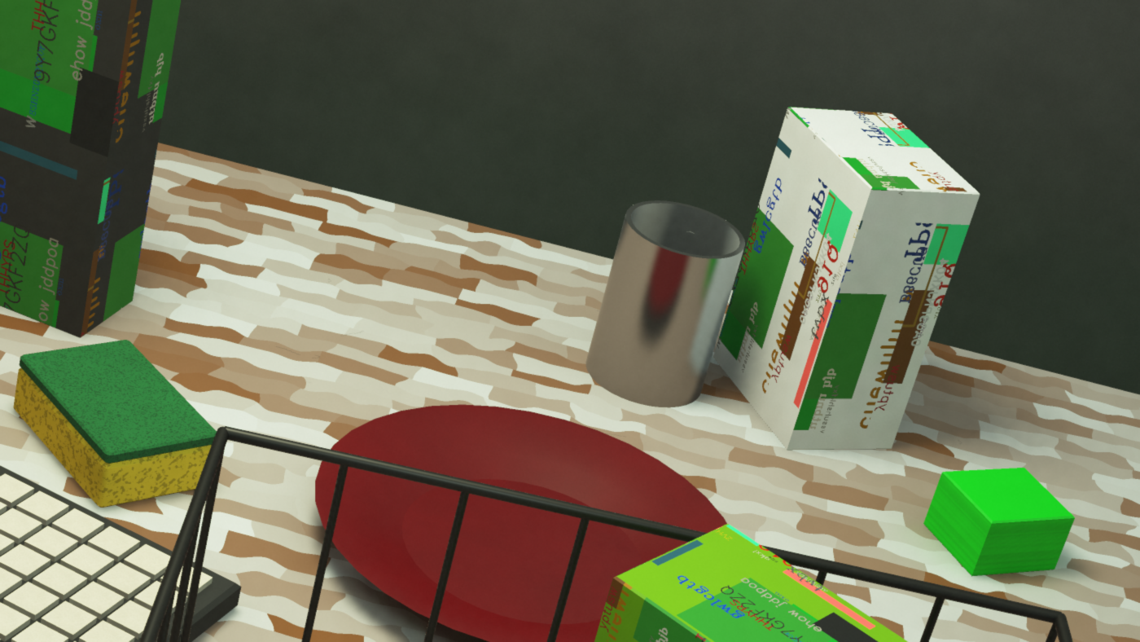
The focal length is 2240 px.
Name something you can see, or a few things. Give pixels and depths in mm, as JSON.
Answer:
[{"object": "block", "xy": [998, 521], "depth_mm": 1128}, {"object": "plate", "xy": [499, 535], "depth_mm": 1066}]

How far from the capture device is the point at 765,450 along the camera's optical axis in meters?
1.208

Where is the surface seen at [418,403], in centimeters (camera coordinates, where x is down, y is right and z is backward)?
(4.3, -7.9, -116.5)

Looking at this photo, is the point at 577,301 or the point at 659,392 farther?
the point at 577,301

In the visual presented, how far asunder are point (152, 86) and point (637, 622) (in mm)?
483

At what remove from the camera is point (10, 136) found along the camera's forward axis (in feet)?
3.648

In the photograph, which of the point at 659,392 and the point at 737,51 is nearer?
the point at 659,392

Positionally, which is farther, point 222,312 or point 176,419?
point 222,312

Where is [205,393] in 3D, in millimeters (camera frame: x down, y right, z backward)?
(36, -183, -1126)

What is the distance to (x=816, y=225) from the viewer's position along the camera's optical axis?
1.188 metres

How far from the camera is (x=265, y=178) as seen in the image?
1362mm

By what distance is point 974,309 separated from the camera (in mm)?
1554

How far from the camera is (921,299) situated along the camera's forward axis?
1192 millimetres

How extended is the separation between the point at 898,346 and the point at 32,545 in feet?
1.589

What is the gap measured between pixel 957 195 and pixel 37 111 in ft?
1.542

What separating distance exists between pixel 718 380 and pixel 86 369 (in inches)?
14.77

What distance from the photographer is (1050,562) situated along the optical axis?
1.161 meters

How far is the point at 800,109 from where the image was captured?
121.6 centimetres
